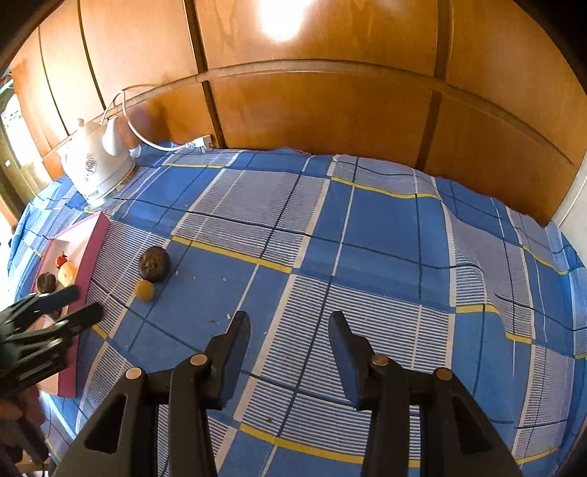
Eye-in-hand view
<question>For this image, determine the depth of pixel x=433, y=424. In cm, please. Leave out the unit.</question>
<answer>5</answer>
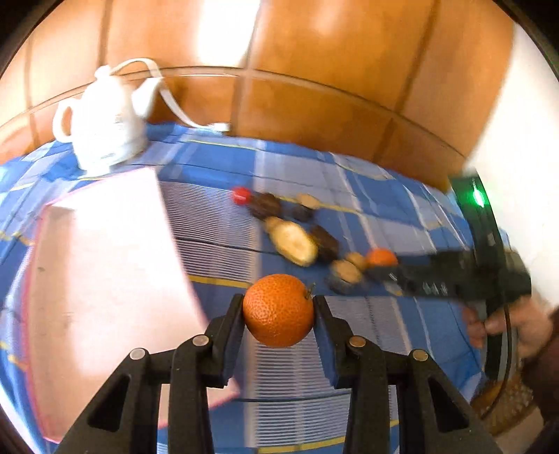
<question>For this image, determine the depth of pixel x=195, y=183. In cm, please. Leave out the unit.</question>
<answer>29</answer>
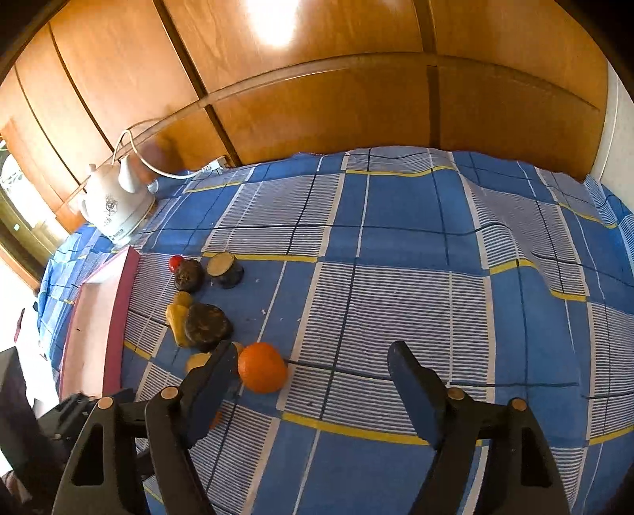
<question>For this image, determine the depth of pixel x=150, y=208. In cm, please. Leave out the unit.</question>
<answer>43</answer>
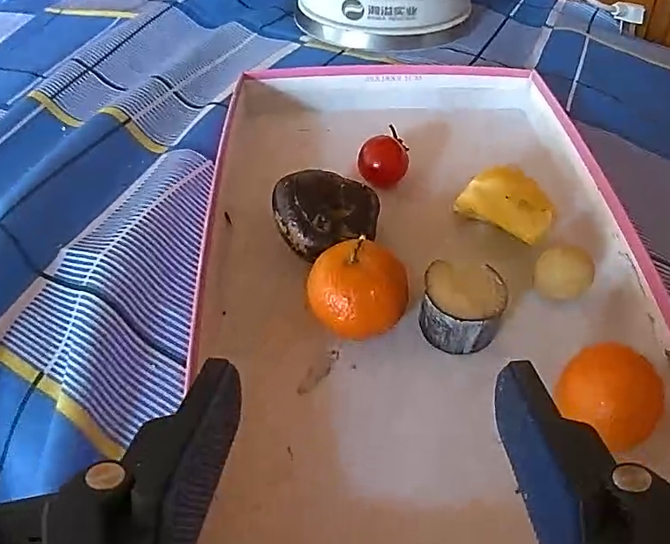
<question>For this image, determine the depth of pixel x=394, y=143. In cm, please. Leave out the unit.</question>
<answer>27</answer>
